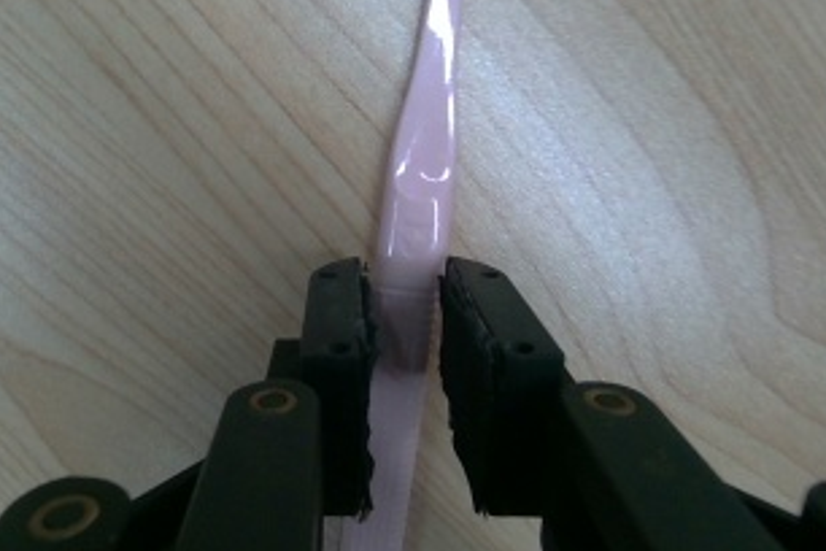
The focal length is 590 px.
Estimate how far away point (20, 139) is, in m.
0.11
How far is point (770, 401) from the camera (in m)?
0.12
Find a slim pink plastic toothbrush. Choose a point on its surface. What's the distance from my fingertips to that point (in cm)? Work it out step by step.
Where the fingertips would meet: pixel (398, 306), depth ≈ 11.2 cm
Slim pink plastic toothbrush: pixel (419, 185), depth ≈ 11.0 cm
Ahead = object depth - fingertip depth = 11.0 - 11.2 = -0.2 cm
Right of the fingertips ≈ 0.4 cm
Down from the fingertips ≈ -2.3 cm
Total distance = √(ahead² + right² + down²) = √((-0.2)² + 0.4² + (-2.3)²) = 2.3 cm
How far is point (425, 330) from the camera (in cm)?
9.9
